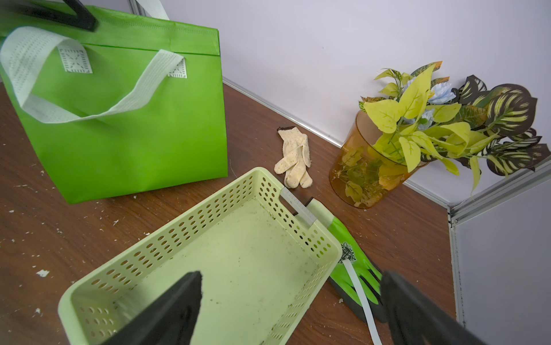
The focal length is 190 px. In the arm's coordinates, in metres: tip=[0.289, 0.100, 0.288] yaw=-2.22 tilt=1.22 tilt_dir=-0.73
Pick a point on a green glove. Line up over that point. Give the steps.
Green glove: pixel (368, 272)
Going straight down, the gripper lands at: (245, 338)
Error right in the picture ≈ 0.223 m
Error up in the picture ≈ 0.098 m
Picture right, in the arm's axes = (cos(yaw), sin(yaw)) = (cos(-2.22), sin(-2.22)) = (-0.605, -0.797)
Picture up, in the arm's axes = (-sin(yaw), cos(yaw)) = (0.797, -0.605)
Move = error right × picture right + error up × picture up = 0.223 × (-0.605, -0.797) + 0.098 × (0.797, -0.605) = (-0.057, -0.237) m
Target = tip + move = (0.289, 0.100) + (-0.057, -0.237) = (0.232, -0.137) m
Length of the move = √((-0.057)² + (-0.237)²) = 0.244 m
Lined up before the move (within 0.02 m)? 0.244 ≥ 0.02, so no
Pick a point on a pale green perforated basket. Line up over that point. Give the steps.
Pale green perforated basket: pixel (265, 260)
Going straight down, the gripper lands at: (245, 338)
Error right in the picture ≈ 0.023 m
Error up in the picture ≈ 0.107 m
Picture right, in the arm's axes = (cos(yaw), sin(yaw)) = (cos(-2.22), sin(-2.22)) = (-0.605, -0.797)
Picture up, in the arm's axes = (-sin(yaw), cos(yaw)) = (0.797, -0.605)
Move = error right × picture right + error up × picture up = 0.023 × (-0.605, -0.797) + 0.107 × (0.797, -0.605) = (0.071, -0.083) m
Target = tip + move = (0.289, 0.100) + (0.071, -0.083) = (0.360, 0.017) m
Length of the move = √(0.071² + (-0.083)²) = 0.109 m
Lined up before the move (within 0.02 m)? 0.109 ≥ 0.02, so no
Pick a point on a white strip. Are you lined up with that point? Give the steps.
White strip: pixel (347, 262)
Going straight down, the gripper lands at: (245, 338)
Error right in the picture ≈ 0.177 m
Error up in the picture ≈ 0.107 m
Picture right, in the arm's axes = (cos(yaw), sin(yaw)) = (cos(-2.22), sin(-2.22)) = (-0.605, -0.797)
Picture up, in the arm's axes = (-sin(yaw), cos(yaw)) = (0.797, -0.605)
Move = error right × picture right + error up × picture up = 0.177 × (-0.605, -0.797) + 0.107 × (0.797, -0.605) = (-0.022, -0.206) m
Target = tip + move = (0.289, 0.100) + (-0.022, -0.206) = (0.267, -0.106) m
Length of the move = √((-0.022)² + (-0.206)²) = 0.207 m
Lined up (within 0.02 m)? 0.207 ≥ 0.02, so no
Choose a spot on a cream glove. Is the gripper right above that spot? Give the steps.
Cream glove: pixel (293, 163)
Going straight down, the gripper lands at: (245, 338)
Error right in the picture ≈ 0.078 m
Error up in the picture ≈ 0.332 m
Picture right, in the arm's axes = (cos(yaw), sin(yaw)) = (cos(-2.22), sin(-2.22)) = (-0.605, -0.797)
Picture up, in the arm's axes = (-sin(yaw), cos(yaw)) = (0.797, -0.605)
Move = error right × picture right + error up × picture up = 0.078 × (-0.605, -0.797) + 0.332 × (0.797, -0.605) = (0.217, -0.263) m
Target = tip + move = (0.289, 0.100) + (0.217, -0.263) = (0.506, -0.163) m
Length of the move = √(0.217² + (-0.263)²) = 0.341 m
Lined up (within 0.02 m)? 0.341 ≥ 0.02, so no
